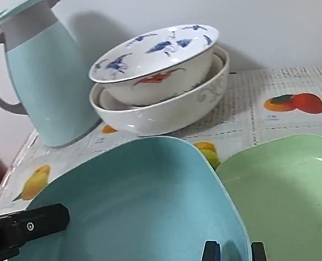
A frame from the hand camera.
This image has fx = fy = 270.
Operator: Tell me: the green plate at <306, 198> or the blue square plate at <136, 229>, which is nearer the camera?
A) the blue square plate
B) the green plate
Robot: A
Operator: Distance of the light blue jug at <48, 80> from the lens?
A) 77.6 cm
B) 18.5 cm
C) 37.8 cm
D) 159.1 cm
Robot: C
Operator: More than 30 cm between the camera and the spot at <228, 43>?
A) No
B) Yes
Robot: B
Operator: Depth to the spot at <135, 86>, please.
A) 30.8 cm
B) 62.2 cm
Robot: A
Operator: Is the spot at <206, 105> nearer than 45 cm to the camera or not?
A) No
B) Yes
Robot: B
